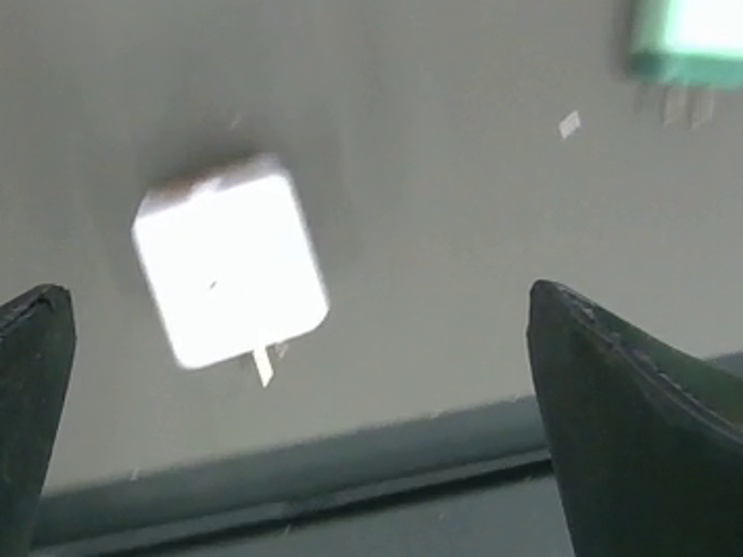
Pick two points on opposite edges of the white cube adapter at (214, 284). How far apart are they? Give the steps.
Physical size ≈ 5.7 cm
Endpoints: (158, 302), (313, 253)
Apparent size = √((313 − 158)² + (302 − 253)²) = 163 px
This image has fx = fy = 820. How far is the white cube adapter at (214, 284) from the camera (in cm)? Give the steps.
Depth = focal length × physical size ÷ apparent size = 820 × 5.7 ÷ 163 = 28.7 cm
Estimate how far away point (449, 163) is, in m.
0.346
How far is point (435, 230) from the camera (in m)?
0.350
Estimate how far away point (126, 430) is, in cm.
35.2
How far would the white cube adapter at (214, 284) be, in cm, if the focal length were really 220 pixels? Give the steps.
Depth = focal length × physical size ÷ apparent size = 220 × 5.7 ÷ 163 = 7.7 cm
